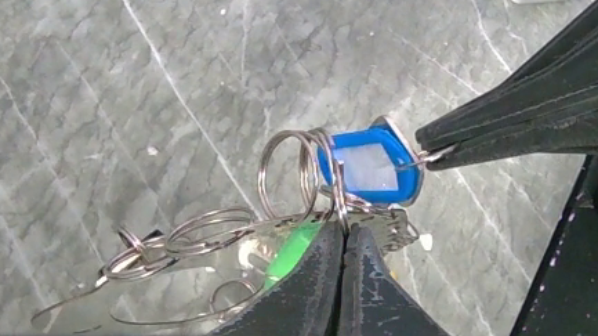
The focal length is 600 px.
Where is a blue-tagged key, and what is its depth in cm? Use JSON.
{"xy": [377, 158], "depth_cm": 15.9}
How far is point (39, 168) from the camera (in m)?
0.284
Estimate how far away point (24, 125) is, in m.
0.289
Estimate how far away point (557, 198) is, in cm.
40.6
